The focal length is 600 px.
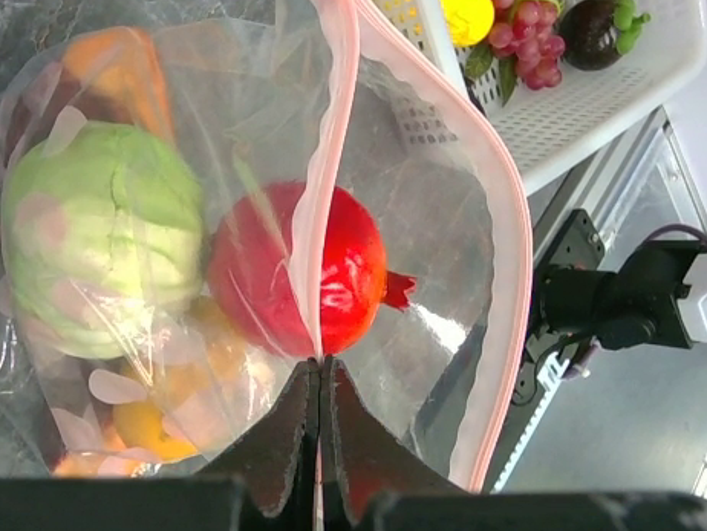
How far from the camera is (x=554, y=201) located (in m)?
0.620

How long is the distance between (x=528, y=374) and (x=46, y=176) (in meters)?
0.482

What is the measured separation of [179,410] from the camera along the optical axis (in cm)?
25.6

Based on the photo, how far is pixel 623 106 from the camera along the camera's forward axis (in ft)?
1.654

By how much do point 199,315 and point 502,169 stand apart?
132 mm

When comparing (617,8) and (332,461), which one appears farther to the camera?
(617,8)

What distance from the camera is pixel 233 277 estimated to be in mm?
234

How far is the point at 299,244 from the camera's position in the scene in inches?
6.00

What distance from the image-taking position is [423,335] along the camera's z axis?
513mm

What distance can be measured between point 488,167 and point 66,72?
19.1 cm

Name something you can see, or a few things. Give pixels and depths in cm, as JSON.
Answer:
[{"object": "red apple", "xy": [354, 268], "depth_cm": 23.7}, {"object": "green cabbage", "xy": [104, 234], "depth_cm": 22.6}]

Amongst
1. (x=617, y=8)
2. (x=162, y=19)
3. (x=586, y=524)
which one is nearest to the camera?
(x=586, y=524)

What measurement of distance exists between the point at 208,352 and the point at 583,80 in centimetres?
47.2

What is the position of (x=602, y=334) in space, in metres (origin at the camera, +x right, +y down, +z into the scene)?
(0.219, 0.061, 0.535)

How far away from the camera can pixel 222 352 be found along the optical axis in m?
0.245

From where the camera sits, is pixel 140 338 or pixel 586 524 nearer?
pixel 586 524

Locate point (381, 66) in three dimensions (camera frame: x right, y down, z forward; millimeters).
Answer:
(8, -60, 184)

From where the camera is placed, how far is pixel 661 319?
1.601 feet
